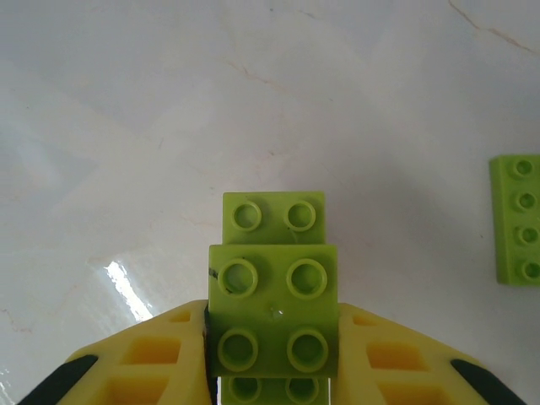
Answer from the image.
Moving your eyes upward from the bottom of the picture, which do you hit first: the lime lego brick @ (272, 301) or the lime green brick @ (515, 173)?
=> the lime lego brick
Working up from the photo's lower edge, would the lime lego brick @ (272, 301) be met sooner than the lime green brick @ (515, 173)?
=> yes
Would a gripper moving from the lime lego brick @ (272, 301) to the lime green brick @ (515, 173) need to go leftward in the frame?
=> no
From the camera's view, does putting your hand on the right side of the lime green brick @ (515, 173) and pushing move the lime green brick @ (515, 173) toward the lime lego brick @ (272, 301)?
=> yes
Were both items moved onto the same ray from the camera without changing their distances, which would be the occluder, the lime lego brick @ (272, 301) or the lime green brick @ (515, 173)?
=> the lime lego brick
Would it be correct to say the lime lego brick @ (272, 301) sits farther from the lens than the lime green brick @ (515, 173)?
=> no
